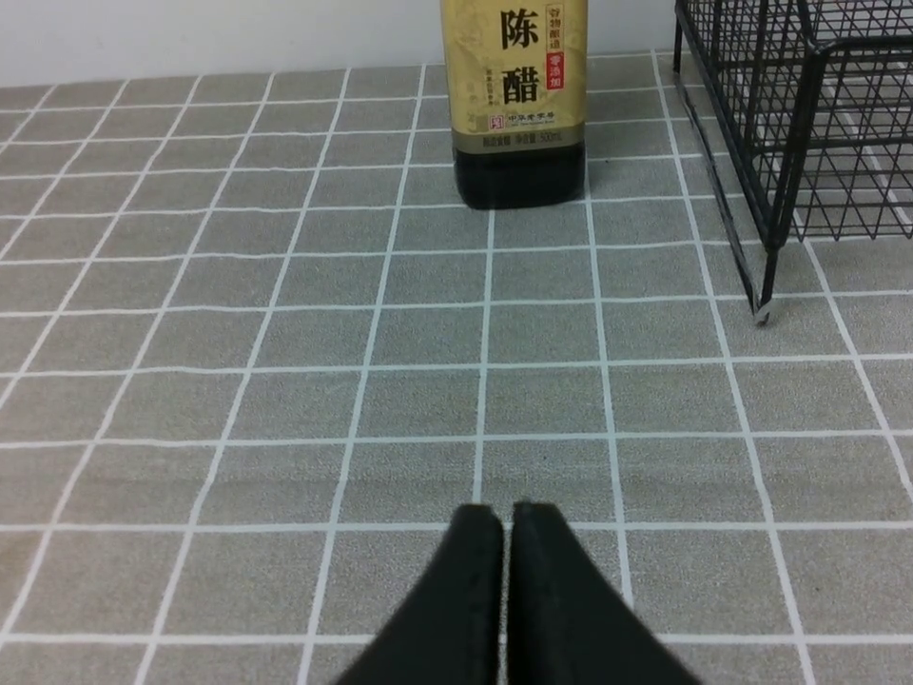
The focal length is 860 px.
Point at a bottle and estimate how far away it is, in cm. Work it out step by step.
Position in the image: (514, 39)
Endpoints: (449, 104), (585, 104)
Apparent span = 585 - 449 = 136 px
True span ≈ 6.1 cm
Depth = focal length * true span / apparent span = 860 * 6.1 / 136 = 38.6 cm
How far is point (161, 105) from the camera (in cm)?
52.7
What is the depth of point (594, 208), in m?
0.42
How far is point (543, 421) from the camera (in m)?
0.32
